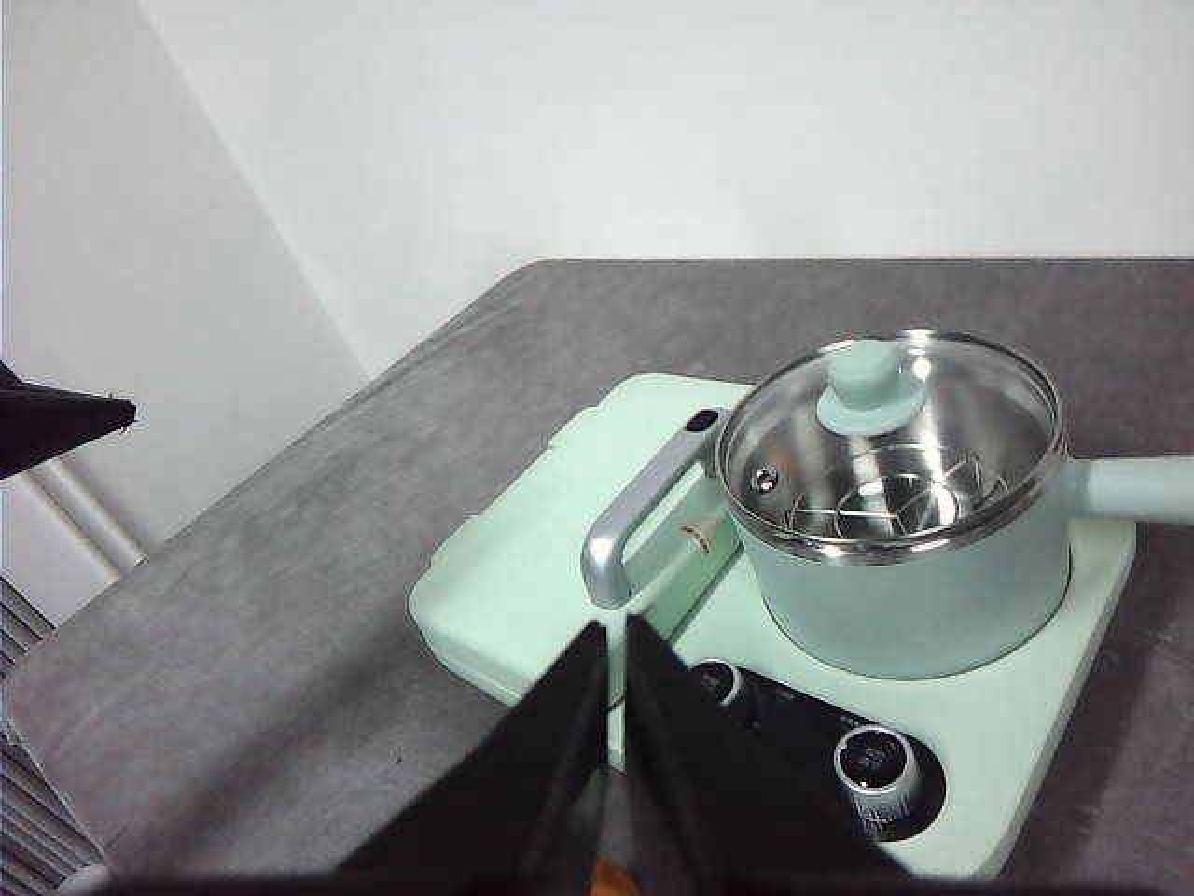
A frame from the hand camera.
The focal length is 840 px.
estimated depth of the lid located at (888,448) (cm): 38
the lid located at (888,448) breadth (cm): 10
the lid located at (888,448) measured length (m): 0.15
